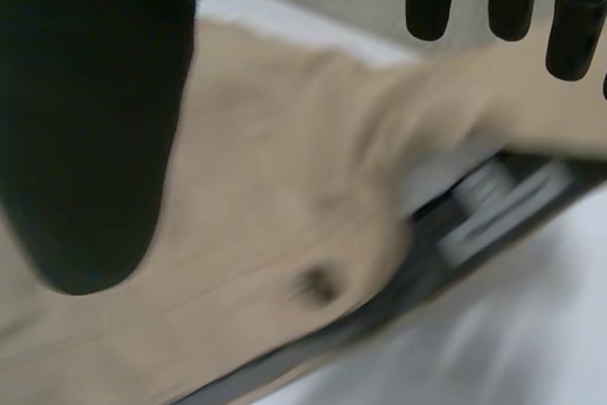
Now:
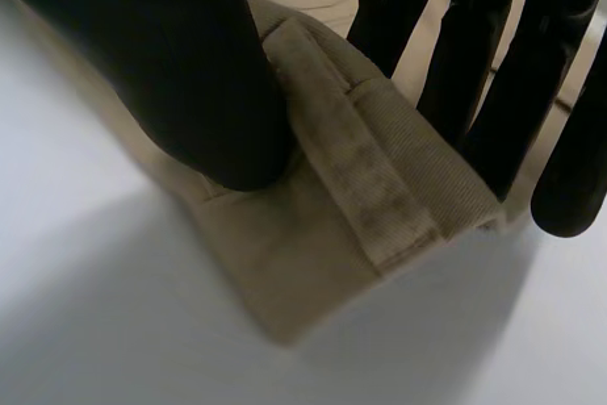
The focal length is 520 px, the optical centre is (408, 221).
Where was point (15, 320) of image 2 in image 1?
out of view
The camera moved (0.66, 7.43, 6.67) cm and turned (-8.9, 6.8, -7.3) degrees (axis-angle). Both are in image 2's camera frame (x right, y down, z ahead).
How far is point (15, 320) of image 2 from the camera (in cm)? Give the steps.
Same point in image 1: out of view, so can't triangulate
Depth ≈ 9.3 cm
